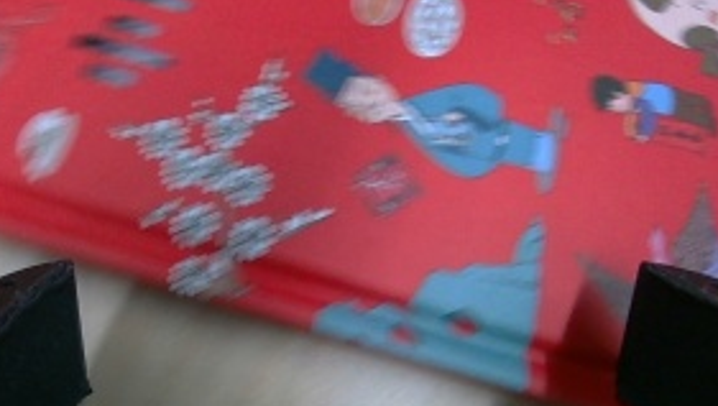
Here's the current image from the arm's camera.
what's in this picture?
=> a blurry close-up of a red illustrated surface that looks like a book cover, with two dark gripper fingers at the bottom corners.
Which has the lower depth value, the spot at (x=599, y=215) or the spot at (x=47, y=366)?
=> spot at (x=47, y=366)
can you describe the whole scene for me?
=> a red, book-like item with lots of little illustrations lies on a pale surface, and the shot is blurry. the drawings include a figure in blue, a cluster of silvery-white shapes and a teal shape near the edge. two dark gripper fingers poke in from the lower left and lower right.
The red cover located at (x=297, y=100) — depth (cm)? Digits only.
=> 10.7
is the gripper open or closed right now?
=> it's open
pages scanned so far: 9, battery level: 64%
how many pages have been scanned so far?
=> 9 pages have been scanned so far.
